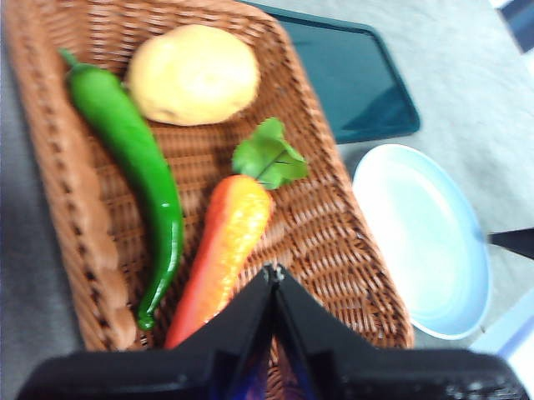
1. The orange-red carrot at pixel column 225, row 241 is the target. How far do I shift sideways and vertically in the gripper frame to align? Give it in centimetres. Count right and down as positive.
[-2.9, 3.3]
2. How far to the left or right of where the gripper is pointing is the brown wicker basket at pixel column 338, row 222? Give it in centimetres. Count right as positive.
4.8
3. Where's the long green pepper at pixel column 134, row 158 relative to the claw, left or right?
left
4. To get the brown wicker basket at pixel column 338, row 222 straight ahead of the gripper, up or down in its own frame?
down
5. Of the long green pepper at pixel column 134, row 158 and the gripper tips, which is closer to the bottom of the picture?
the gripper tips
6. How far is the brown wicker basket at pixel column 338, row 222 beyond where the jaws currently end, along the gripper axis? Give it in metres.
0.144
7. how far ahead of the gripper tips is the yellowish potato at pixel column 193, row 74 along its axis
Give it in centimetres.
13.4
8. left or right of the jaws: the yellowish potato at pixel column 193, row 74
left
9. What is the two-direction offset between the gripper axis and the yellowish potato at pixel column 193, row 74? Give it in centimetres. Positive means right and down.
[-4.9, -6.2]
